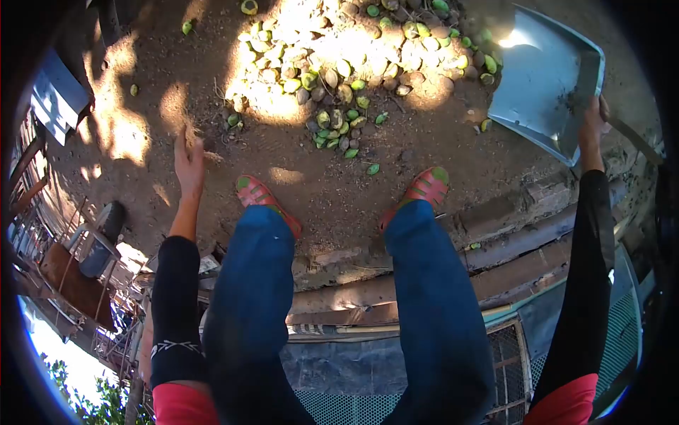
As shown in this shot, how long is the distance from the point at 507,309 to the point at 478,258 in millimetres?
588

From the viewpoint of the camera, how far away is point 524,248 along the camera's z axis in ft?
1.748

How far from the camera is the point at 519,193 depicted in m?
0.486

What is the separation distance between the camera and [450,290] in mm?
318

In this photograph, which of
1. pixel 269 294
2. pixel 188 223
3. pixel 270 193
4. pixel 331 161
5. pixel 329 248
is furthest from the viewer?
pixel 329 248

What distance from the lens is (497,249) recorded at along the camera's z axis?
540mm

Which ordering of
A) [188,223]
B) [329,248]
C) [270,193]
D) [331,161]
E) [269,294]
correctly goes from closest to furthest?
[188,223] < [269,294] < [331,161] < [270,193] < [329,248]

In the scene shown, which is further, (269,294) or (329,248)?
(329,248)

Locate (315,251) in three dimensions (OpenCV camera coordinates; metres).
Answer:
(-0.088, 0.124, 0.718)

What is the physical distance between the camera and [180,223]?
1.106 feet

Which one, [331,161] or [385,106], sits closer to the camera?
[385,106]

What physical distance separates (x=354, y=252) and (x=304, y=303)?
0.969 ft

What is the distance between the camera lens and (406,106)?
0.384 meters

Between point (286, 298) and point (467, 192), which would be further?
point (467, 192)

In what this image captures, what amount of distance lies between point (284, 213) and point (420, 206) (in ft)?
1.165

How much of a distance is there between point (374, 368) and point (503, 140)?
1213 millimetres

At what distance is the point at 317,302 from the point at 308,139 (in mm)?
543

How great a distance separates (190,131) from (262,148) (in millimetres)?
212

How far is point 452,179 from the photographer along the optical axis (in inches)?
20.10

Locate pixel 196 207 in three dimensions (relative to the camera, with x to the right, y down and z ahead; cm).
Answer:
(-29.4, -1.4, 37.0)

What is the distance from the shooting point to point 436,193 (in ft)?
1.610

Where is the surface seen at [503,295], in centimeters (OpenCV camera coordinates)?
(62.4, 31.2, 62.5)

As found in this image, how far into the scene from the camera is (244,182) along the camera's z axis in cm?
52.2
